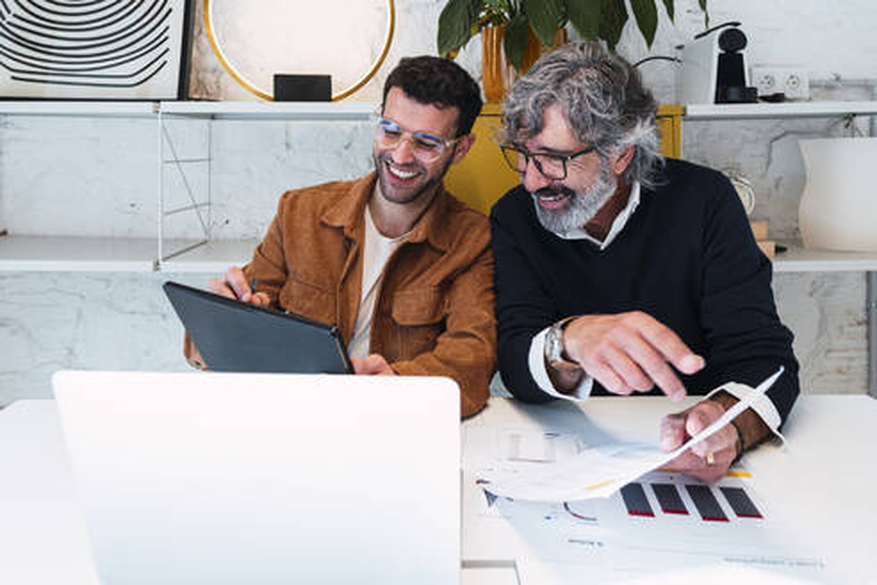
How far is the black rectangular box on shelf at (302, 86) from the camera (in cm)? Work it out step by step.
Opposite edges: (273, 87), (332, 88)
True size ≈ 16.0 cm
Size in pixels = √((332 − 273)² + (88 − 87)²) = 59 px
Focal length ≈ 750 px
Depth = focal length × true size / size in pixels = 750 × 16.0 / 59 = 203.4 cm
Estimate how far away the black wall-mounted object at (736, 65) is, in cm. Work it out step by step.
Opposite edges: (734, 26), (734, 103)
True size ≈ 20.3 cm
Size in pixels = 103 − 26 = 77 px
Depth = focal length × true size / size in pixels = 750 × 20.3 / 77 = 197.7 cm
